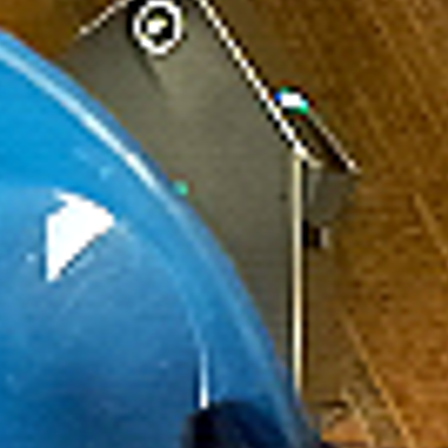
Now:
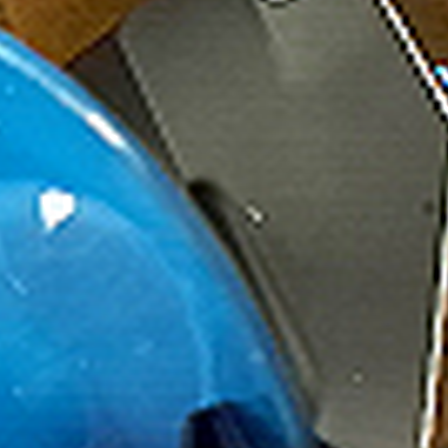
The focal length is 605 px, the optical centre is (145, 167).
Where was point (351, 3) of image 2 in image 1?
[213, 52]
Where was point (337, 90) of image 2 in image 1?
[209, 116]
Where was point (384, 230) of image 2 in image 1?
[252, 215]
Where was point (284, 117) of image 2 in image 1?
[174, 138]
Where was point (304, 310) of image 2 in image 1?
hidden
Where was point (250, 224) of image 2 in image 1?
hidden
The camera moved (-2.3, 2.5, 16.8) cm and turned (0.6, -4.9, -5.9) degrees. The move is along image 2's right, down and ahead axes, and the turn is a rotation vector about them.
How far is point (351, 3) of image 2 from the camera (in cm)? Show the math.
In image 1: (213, 52)
Lens distortion: small
Without the rotation = (213, 52) rotated by (-0.6, 4.9, 5.9) degrees = (277, 67)
Shift in x = 277 - 351 = -74 px
Pixels from centre = 277 - 145 = 132 px
Depth = (focal length * move right - pixels from centre * move ahead) / shift = (605 * (-2.3) - 132 * 16.8) / (-74) = (-1391.5 - 2217.6) / (-74) = -3609.1 / (-74) = 48.8 cm
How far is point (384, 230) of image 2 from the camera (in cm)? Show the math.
In image 1: (252, 215)
Lens distortion: small
Without the rotation = (252, 215) rotated by (-0.6, 4.9, 5.9) degrees = (300, 236)
Shift in x = 300 - 384 = -84 px
Pixels from centre = 300 - 145 = 155 px
Depth = (focal length * move right - pixels from centre * move ahead) / shift = (605 * (-2.3) - 155 * 16.8) / (-84) = (-1391.5 - 2604) / (-84) = -3995.5 / (-84) = 47.6 cm
